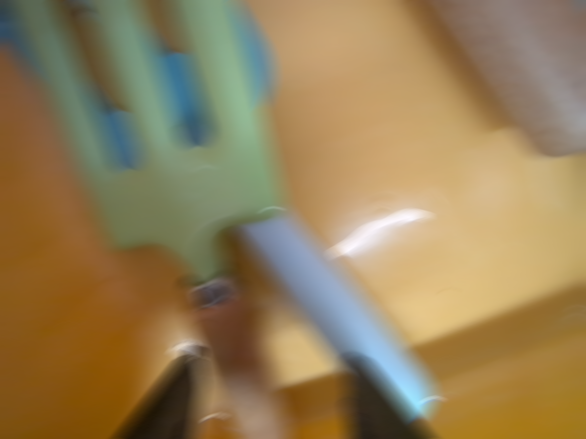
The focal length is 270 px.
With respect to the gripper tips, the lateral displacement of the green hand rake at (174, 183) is 3 centimeters left.
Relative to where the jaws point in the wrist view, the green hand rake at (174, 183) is 6 centimeters up.
